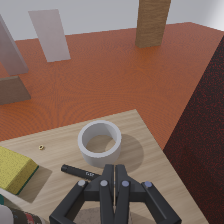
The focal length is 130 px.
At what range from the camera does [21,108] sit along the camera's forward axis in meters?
1.573

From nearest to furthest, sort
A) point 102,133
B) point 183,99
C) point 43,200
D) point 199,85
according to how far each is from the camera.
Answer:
point 43,200 < point 102,133 < point 199,85 < point 183,99

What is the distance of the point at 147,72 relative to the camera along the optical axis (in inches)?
83.69

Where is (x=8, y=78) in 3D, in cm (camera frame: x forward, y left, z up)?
(145.3, 117.3, 38.0)

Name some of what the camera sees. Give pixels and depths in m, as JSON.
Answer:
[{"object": "nut", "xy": [41, 146], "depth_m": 0.312}, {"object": "sponge", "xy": [15, 170], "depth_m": 0.235}, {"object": "marker", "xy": [80, 173], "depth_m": 0.255}]

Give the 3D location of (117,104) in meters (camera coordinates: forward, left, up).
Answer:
(1.583, -0.072, 0.092)

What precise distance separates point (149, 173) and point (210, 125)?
0.983 ft

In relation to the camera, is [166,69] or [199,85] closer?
[199,85]

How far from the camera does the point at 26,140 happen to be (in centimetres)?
32.9

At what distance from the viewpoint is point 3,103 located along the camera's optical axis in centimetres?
161.9

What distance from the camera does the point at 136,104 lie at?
1.570 metres

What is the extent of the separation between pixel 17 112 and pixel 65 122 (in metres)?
0.652

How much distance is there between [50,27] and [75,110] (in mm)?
1635

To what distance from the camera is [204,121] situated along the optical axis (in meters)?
0.433

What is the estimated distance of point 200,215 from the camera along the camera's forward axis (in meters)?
0.216

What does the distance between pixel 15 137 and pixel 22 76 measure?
4.250 feet

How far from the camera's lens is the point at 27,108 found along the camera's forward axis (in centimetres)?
157.5

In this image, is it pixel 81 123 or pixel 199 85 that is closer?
pixel 81 123
